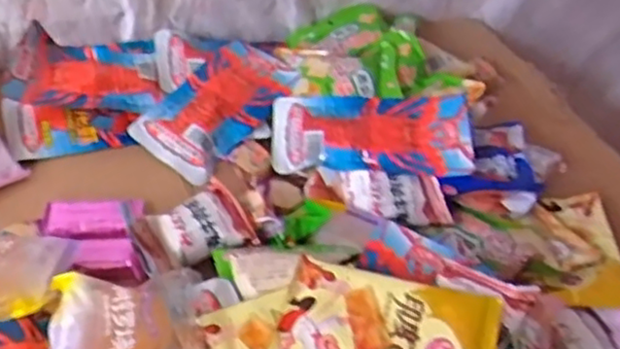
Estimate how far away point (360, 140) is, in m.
0.712
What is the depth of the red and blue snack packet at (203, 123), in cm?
76.1
